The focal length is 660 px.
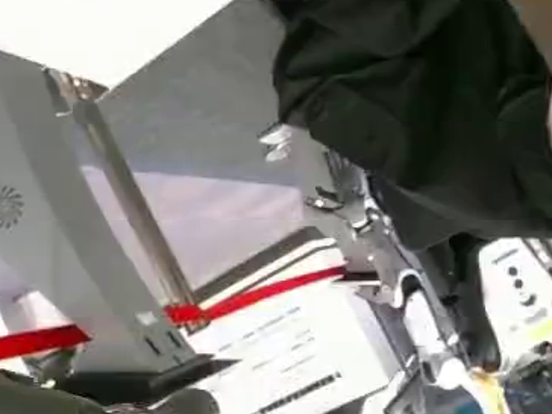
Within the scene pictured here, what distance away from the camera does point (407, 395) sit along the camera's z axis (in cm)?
513.8

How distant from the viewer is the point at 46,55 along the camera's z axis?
53.8 centimetres

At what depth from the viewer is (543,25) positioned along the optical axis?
280mm

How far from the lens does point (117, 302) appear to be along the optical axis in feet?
4.559

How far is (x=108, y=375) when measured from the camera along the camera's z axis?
135.0 centimetres
